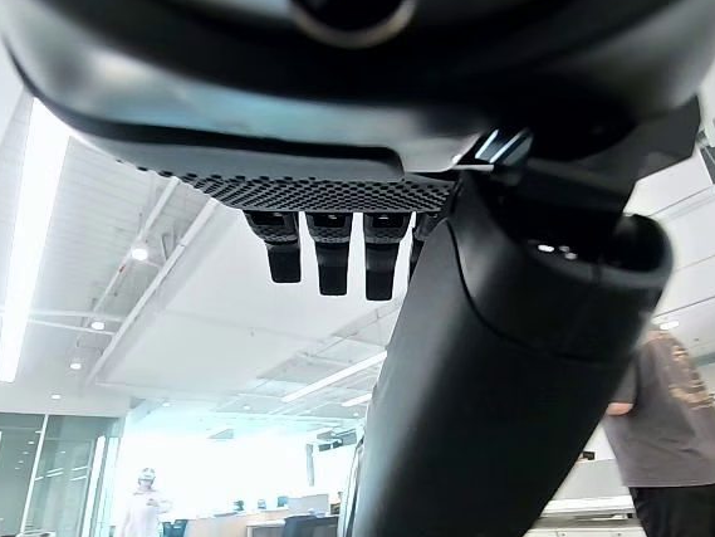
1. closer to camera: point (x=454, y=243) or point (x=210, y=193)?
Closer: point (x=454, y=243)
2. Distance, point (x=454, y=243) to point (x=229, y=166)?
They're about 4.1 cm apart.
3. Roughly how far is point (x=650, y=393) from point (x=210, y=193) in the actual scene?
Estimated: 126.2 cm.
4. distance camera point (x=468, y=468)
Around 6.4 cm.
5. Any idea how far point (x=468, y=468) is from point (x=268, y=229)?
Somewhere around 10.4 cm.
6. please estimate depth for point (x=684, y=78)
It's 4.7 cm away.
